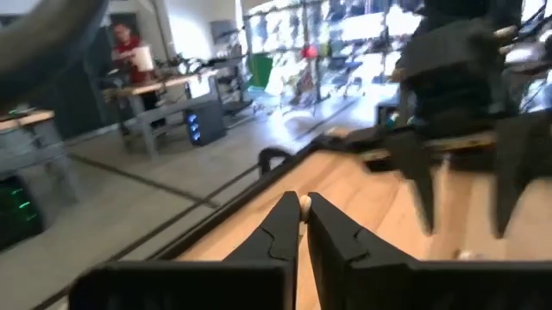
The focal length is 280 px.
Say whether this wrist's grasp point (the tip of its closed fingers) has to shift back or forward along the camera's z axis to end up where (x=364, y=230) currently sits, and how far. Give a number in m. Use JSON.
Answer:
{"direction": "back", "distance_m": 0.035}

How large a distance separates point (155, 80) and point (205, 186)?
1.551 metres

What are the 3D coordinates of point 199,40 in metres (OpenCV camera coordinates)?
(-1.143, -1.711, 4.073)

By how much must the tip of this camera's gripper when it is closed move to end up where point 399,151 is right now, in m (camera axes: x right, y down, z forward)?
(0.093, -0.025, 0.126)

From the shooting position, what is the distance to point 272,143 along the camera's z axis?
3.232 m

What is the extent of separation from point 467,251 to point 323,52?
421.1 centimetres

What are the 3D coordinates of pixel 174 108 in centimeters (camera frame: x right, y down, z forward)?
(-126.8, -60.0, 343.0)

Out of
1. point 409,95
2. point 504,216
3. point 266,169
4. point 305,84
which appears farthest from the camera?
point 305,84

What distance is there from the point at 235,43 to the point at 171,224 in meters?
3.007

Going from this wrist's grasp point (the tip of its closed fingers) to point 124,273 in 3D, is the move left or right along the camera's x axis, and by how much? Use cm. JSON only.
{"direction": "left", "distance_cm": 3.0}

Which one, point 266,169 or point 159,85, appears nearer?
point 266,169

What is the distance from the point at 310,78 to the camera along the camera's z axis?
4284 millimetres

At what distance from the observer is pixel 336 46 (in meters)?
4.101

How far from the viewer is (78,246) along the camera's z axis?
6.337ft

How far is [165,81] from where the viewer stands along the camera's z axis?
3.216 meters

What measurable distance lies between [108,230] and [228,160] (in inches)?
50.34

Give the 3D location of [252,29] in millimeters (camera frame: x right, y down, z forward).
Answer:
(-422, -2118, 4604)

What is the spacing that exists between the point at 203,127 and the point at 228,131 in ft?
1.705

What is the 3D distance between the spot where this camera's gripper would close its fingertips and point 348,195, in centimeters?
44.3

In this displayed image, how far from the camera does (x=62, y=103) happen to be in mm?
3736

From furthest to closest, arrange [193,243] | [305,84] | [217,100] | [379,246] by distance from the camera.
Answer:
[305,84] → [217,100] → [193,243] → [379,246]

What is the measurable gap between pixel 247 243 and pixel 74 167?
4.218 metres

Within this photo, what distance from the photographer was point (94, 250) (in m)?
1.862

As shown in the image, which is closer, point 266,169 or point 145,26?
point 266,169

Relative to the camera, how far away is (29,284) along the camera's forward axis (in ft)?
5.416

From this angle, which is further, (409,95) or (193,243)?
(193,243)

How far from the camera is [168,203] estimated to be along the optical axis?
2310mm
